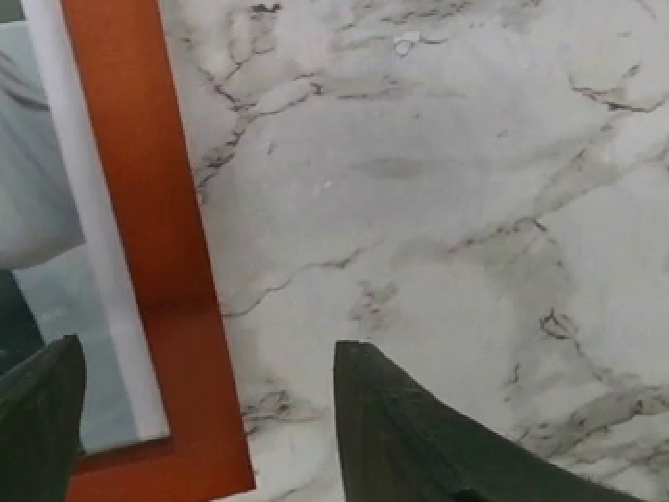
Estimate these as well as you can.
How far is the point at (189,499) from me, looking through this camera, in metres? -> 0.209 m
How far is the point at (266,193) from me, looking through this camera, in metres? -> 0.202 m
How far is the point at (139,2) from me, looking through this camera, in metres? -> 0.160 m
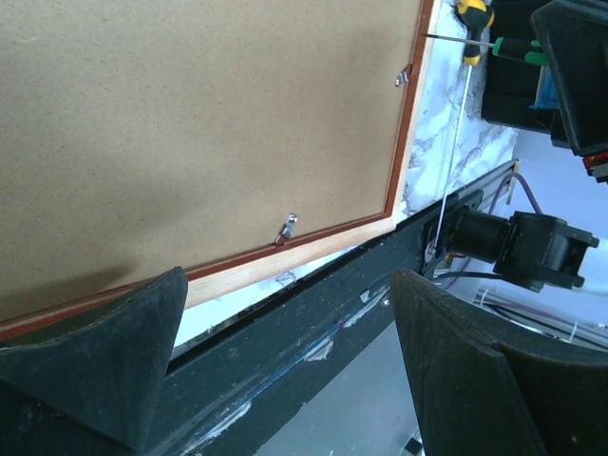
How far is the point at (510,75) from me, looking through this camera, in metres? -> 0.415 m
How far is the point at (281,18) from me, looking through this camera, in metres? -> 0.175 m
How far is the point at (125,334) from me, looking through this camera, in metres? -> 0.098 m
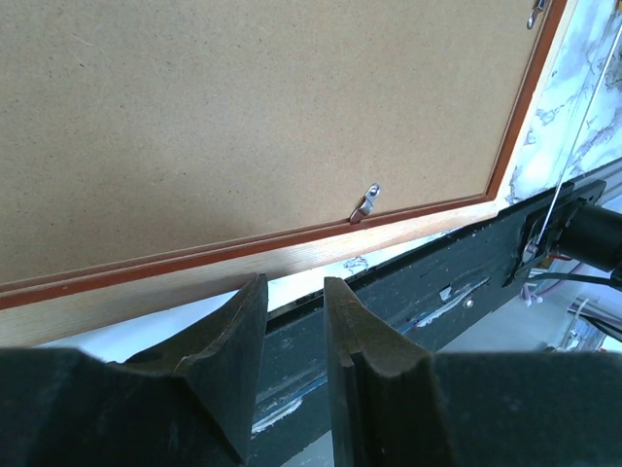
How far is the point at (441,404) from me, looking through this camera, in metres? -> 0.031 m
How far is the point at (103,119) from me, looking through this camera, in metres? -> 0.102 m
How far is the point at (502,122) from me, looking through this camera, in metres? -> 0.235 m
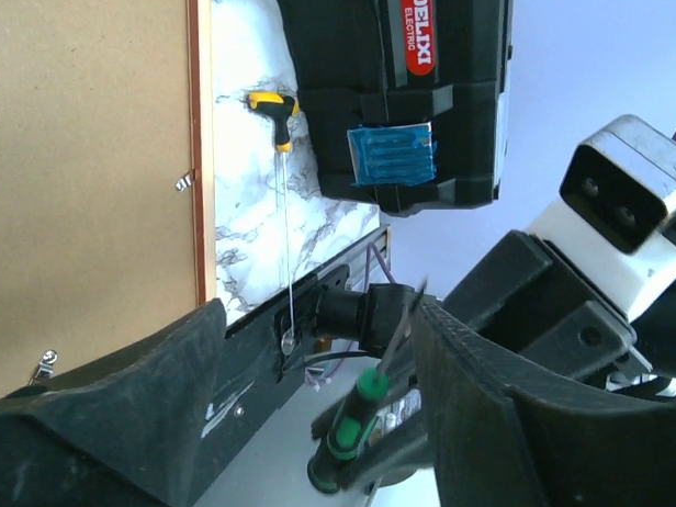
How far is the point at (218,62) from me, looking through this camera, in metres? -> 0.346 m
How far is the point at (273,365) from me, looking through this camera, in metres? -> 0.471 m
How far is the point at (236,353) from me, looking through this camera, in metres? -> 0.114 m
